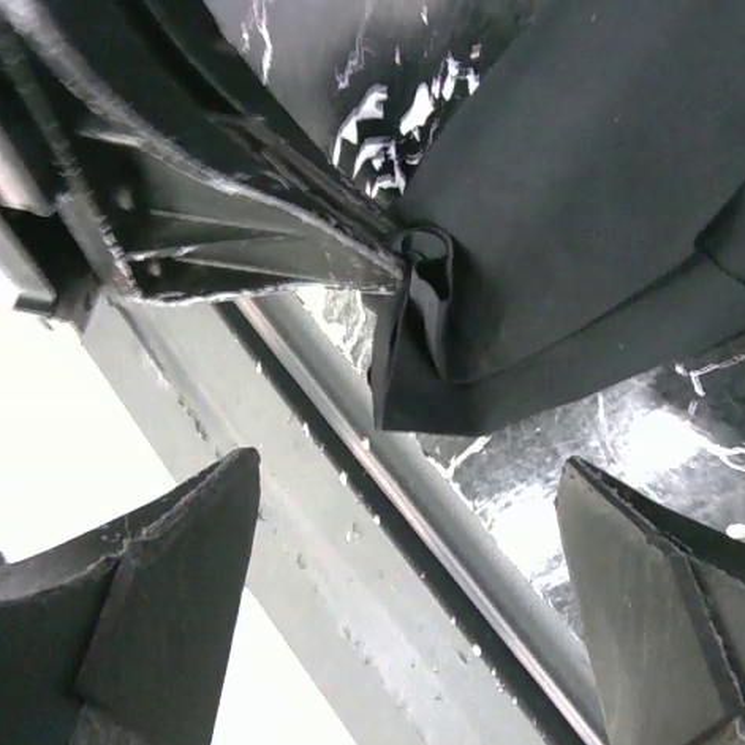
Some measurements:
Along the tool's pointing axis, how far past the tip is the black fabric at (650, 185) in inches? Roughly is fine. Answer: 2 in.
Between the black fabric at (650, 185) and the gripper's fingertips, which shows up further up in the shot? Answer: The black fabric at (650, 185).
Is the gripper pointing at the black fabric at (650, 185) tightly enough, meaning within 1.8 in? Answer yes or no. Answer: No.
